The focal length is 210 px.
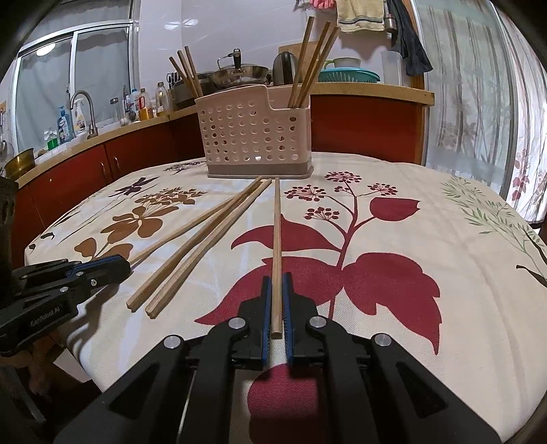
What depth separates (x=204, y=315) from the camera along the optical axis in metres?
0.116

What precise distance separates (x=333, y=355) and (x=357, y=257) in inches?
3.96

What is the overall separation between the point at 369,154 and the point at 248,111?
0.432m

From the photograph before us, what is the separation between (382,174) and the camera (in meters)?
0.308

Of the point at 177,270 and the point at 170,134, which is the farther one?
the point at 170,134

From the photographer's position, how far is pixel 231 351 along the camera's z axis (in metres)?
0.066

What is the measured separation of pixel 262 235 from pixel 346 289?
8.9 cm

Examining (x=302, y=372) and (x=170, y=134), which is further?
(x=170, y=134)

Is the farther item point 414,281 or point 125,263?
point 125,263

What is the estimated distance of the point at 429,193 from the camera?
241 mm

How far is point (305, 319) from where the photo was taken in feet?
0.275

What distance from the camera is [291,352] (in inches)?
2.68

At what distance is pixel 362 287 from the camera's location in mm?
124

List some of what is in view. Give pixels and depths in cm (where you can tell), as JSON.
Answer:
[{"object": "pink perforated utensil holder", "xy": [255, 135], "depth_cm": 28.6}, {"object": "curtained glass door", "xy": [478, 102]}, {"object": "teal colander", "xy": [348, 75], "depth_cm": 65.4}]

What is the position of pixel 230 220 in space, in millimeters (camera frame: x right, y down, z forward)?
(-45, -10, 208)

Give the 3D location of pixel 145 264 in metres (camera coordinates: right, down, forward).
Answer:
(-0.115, 0.031, 0.159)

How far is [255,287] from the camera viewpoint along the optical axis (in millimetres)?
133
